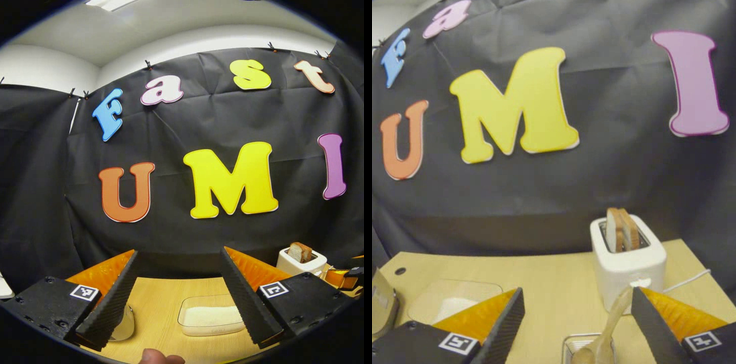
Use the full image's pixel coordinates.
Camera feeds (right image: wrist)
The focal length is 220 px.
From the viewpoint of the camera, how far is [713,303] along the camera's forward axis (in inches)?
11.46

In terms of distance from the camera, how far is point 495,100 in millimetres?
540

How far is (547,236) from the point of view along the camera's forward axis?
0.616m

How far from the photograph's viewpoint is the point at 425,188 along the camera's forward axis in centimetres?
68.8

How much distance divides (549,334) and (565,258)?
300mm

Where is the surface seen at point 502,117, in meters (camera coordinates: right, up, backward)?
(-0.135, 0.194, -0.547)

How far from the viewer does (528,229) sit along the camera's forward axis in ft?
2.032

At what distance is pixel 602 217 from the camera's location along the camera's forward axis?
0.553 m

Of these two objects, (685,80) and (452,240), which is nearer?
(685,80)

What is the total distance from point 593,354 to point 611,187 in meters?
0.413

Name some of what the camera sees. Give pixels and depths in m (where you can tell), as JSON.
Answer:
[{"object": "wooden table", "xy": [550, 271], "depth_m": 0.554}, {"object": "white toaster", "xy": [627, 261], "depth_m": 0.318}, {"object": "wooden spoon", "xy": [608, 331]}]

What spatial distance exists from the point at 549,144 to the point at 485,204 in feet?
0.910

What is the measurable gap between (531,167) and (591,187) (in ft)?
0.527

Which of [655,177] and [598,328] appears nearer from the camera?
[598,328]

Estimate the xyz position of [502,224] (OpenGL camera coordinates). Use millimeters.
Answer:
(-155, -140, -633)

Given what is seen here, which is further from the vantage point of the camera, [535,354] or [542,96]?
[542,96]

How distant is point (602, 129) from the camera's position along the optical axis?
483mm

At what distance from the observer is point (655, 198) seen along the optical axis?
51.1 centimetres
